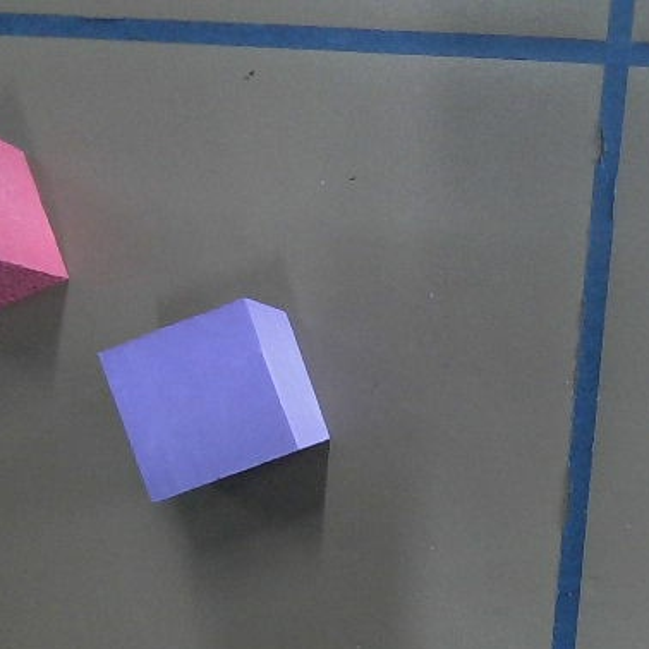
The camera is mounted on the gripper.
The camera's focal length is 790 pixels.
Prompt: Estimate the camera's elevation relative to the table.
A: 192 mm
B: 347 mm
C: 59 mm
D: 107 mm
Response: B

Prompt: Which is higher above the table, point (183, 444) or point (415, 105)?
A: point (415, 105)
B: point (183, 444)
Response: B

